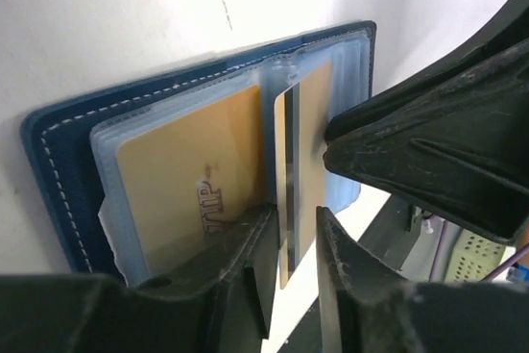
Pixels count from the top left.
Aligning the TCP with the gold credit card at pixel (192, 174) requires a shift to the left.
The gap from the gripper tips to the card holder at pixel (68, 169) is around 8 centimeters.
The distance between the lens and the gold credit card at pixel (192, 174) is 12 centimeters.
